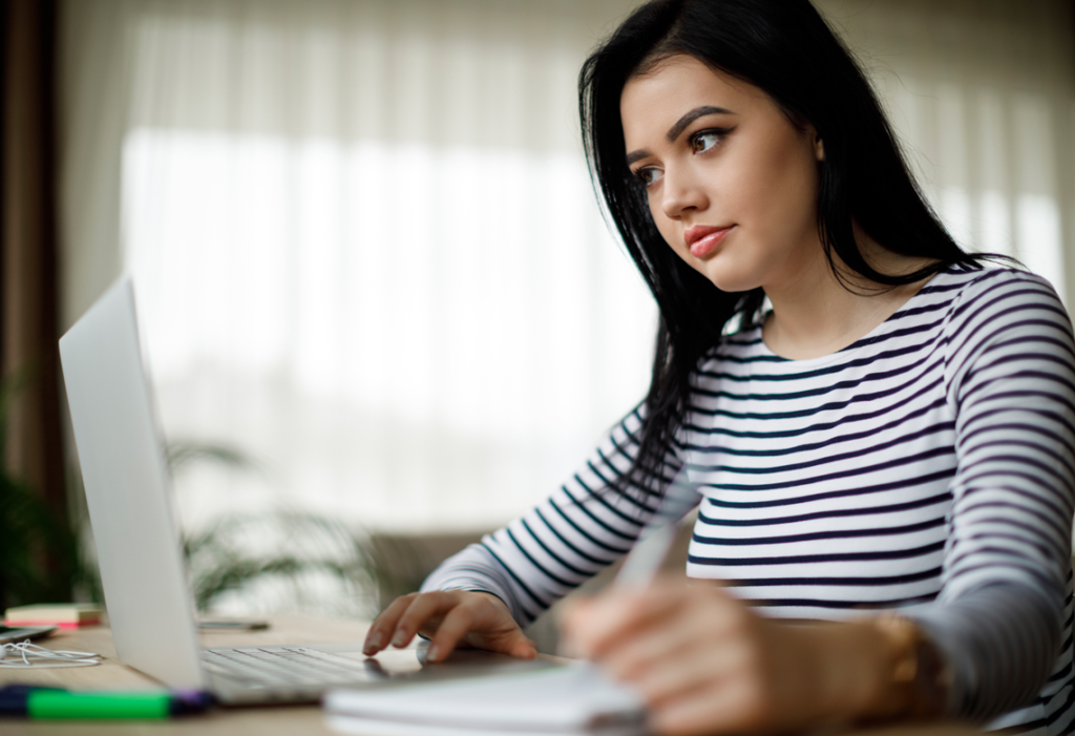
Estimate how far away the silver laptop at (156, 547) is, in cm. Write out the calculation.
Opposite edges: (118, 280), (494, 665)
Physical span ≈ 36.9 cm
Span in pixels = sqrt((494 - 118)^2 + (665 - 280)^2) = 538 px
Focal length ≈ 860 px
Distance = focal length * physical span / span in pixels = 860 * 36.9 / 538 = 59.0 cm
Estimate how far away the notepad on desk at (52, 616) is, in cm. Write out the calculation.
Opposite edges: (4, 615), (101, 615)
Physical span ≈ 12.7 cm
Span in pixels = 101 - 4 = 97 px
Distance = focal length * physical span / span in pixels = 860 * 12.7 / 97 = 112.6 cm
